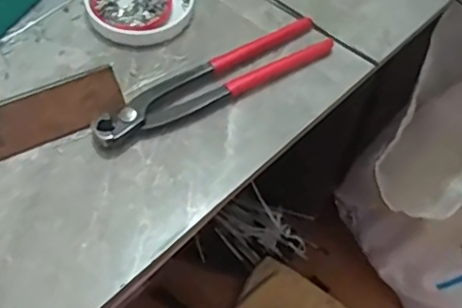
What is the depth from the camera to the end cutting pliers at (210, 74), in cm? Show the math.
Opposite edges: (98, 143), (330, 39)
Real span across the line of sight ≈ 19.2 cm
Apparent span = √((330 - 98)² + (143 - 39)²) = 254 px
Focal length ≈ 580 px
Depth = focal length · real span / apparent span = 580 · 19.2 / 254 = 43.8 cm
